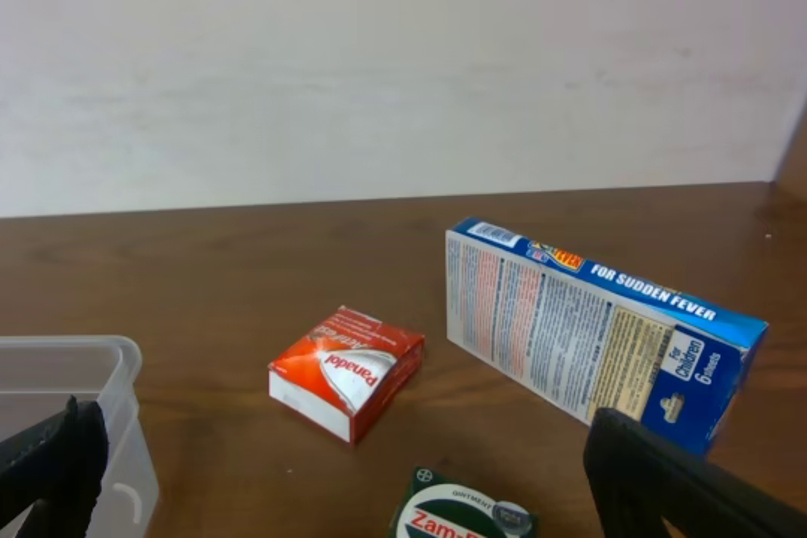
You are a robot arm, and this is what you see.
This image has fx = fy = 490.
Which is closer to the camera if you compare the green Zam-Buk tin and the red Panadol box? green Zam-Buk tin
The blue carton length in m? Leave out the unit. 0.169
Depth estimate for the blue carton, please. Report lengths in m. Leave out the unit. 0.266
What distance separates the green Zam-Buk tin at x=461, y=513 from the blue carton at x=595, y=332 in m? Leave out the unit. 0.122
